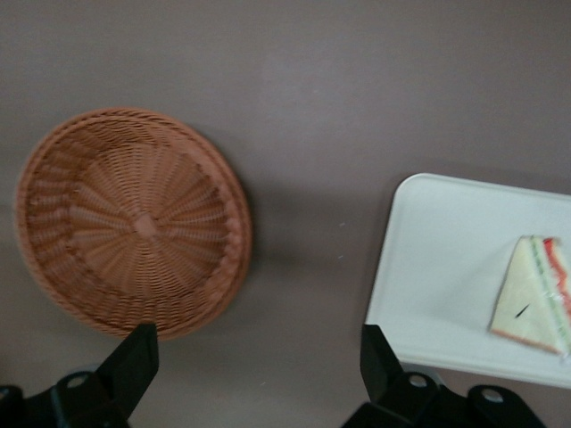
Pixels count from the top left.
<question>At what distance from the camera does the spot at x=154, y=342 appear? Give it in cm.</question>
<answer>about 14.8 cm</answer>
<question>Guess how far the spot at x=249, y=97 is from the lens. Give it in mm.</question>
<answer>about 427 mm</answer>
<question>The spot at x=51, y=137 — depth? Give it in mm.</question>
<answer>about 396 mm</answer>
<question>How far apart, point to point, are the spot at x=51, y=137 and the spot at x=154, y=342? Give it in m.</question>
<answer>about 0.360 m</answer>
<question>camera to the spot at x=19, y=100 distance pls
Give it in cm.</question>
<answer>about 44.2 cm</answer>
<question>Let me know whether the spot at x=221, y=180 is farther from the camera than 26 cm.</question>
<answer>yes</answer>
